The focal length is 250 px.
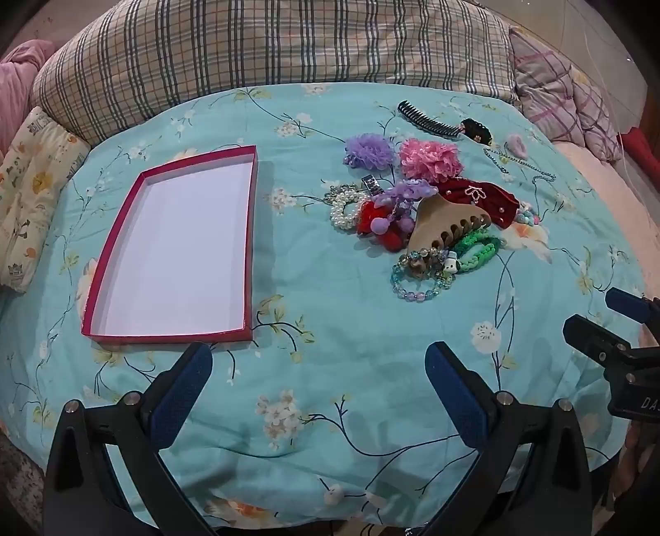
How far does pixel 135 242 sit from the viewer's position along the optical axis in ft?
0.941

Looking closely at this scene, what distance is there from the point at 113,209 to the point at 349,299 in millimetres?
420

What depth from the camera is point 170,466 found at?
143mm

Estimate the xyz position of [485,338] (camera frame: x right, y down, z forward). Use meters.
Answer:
(0.145, 0.059, 0.179)

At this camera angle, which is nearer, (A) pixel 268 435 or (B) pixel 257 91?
(A) pixel 268 435

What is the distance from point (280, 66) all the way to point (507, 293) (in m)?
0.575

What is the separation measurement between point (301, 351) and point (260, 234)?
145 millimetres

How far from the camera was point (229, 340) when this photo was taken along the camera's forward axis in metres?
0.209

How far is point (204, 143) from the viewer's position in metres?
0.387

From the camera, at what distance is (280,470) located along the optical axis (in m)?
0.147

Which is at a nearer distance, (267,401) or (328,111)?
(267,401)

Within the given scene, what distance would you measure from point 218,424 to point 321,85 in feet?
1.985

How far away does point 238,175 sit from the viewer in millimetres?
345

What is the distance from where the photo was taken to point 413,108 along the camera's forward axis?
0.391 meters

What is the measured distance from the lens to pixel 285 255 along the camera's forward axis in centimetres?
27.3

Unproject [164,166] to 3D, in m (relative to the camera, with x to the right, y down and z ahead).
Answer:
(-0.251, -0.170, 0.338)

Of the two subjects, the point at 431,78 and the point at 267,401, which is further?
the point at 431,78
